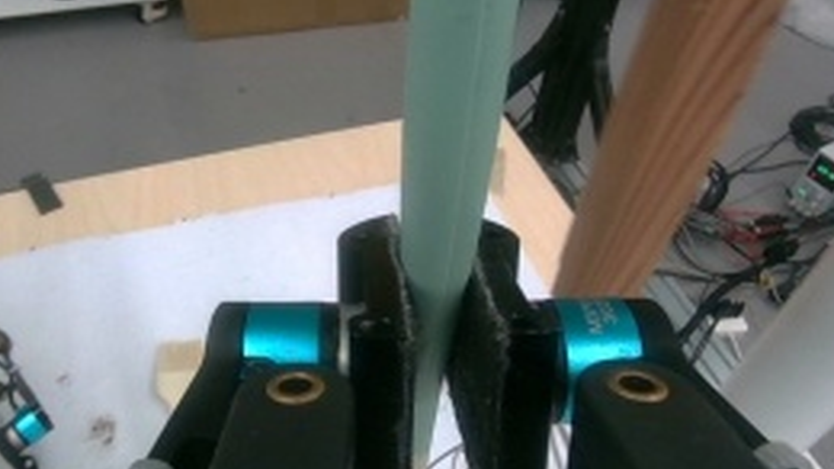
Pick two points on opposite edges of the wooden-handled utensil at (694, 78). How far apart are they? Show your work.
True size ≈ 1.7 cm
Endpoints: (635, 51), (740, 99)
Size in pixels = sqrt((740 - 635)^2 + (99 - 51)^2) = 115 px
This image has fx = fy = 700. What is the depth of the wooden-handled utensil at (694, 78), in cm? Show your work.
Depth = focal length * true size / size in pixels = 700 * 1.7 / 115 = 10.3 cm
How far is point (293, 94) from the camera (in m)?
1.75
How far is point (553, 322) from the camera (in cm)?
8.3
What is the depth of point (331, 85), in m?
1.79
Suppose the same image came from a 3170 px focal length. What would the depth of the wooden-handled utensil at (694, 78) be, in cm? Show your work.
Depth = focal length * true size / size in pixels = 3170 * 1.7 / 115 = 46.9 cm
